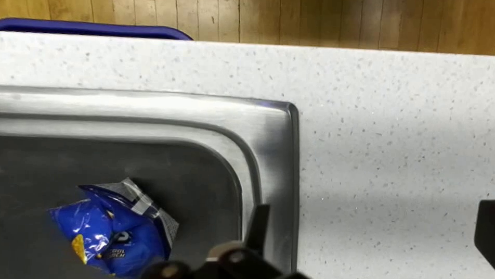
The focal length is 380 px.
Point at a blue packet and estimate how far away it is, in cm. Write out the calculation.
Pixel: (120, 230)
Endpoints: (79, 258), (151, 199)
Apparent size = √((151 - 79)² + (258 - 199)²) = 93 px
True size ≈ 9.8 cm
Depth = focal length · true size / apparent size = 380 · 9.8 / 93 = 40.0 cm
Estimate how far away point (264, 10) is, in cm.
110.3
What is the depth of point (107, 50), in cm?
29.0
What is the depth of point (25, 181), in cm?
45.1
